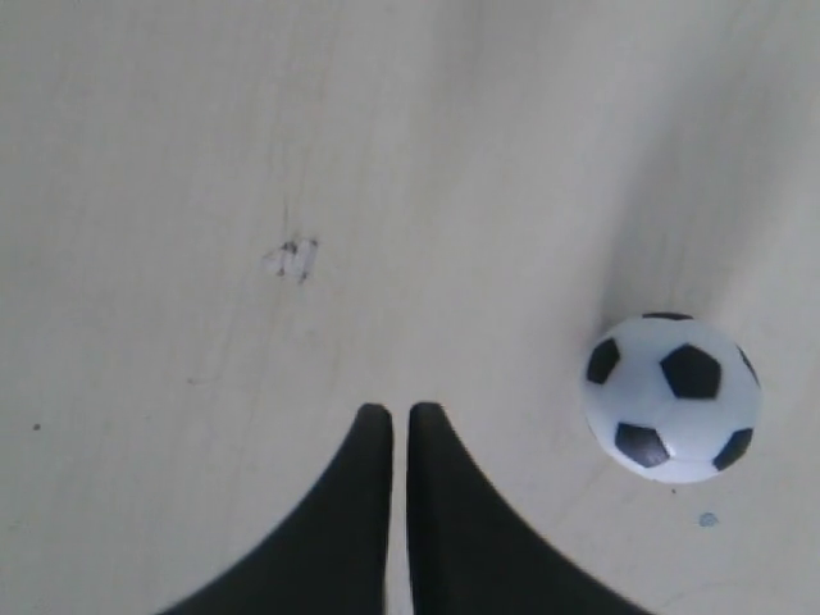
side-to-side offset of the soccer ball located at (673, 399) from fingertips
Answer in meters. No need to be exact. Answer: right: 0.05m
